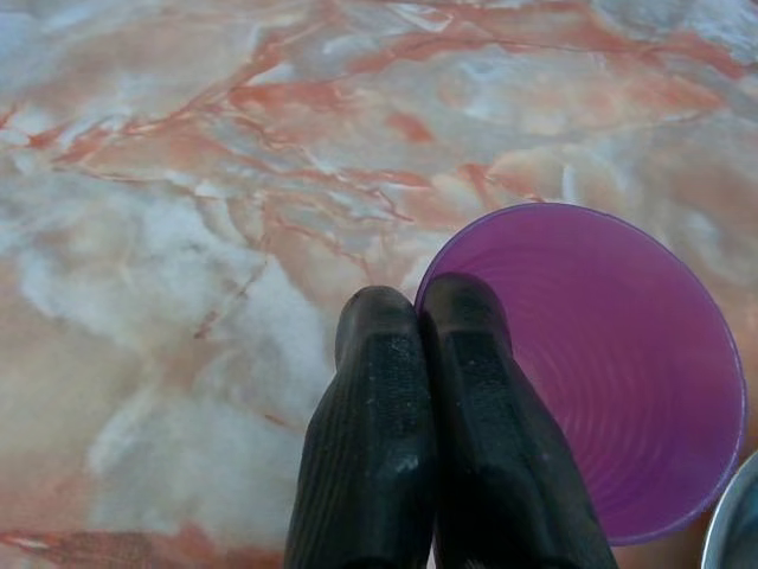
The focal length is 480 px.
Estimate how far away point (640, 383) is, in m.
0.12
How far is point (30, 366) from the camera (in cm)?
16.8
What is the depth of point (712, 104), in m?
0.33
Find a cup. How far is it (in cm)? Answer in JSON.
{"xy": [615, 378], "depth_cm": 13.0}
